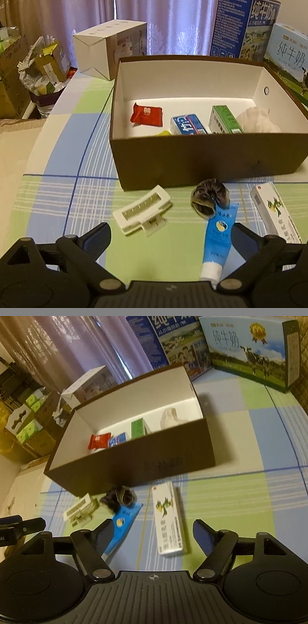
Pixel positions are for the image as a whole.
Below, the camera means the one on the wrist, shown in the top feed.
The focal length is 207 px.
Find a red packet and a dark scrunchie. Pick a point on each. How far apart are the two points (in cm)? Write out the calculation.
Red packet: pixel (146, 113), depth ≈ 40.6 cm
Dark scrunchie: pixel (208, 198), depth ≈ 29.5 cm
Difference across the image ≈ 19.0 cm
Depth difference = 40.6 − 29.5 = 11.1 cm
Distance = √(difference across the image² + depth difference²) = √(19.0² + 11.1²) = 22.0 cm
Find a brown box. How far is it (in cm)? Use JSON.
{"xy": [215, 154], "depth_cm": 28.5}
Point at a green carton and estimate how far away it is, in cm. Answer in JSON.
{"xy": [225, 118], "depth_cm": 36.4}
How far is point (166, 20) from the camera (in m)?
1.125
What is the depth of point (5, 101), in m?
0.753
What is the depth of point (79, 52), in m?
0.475
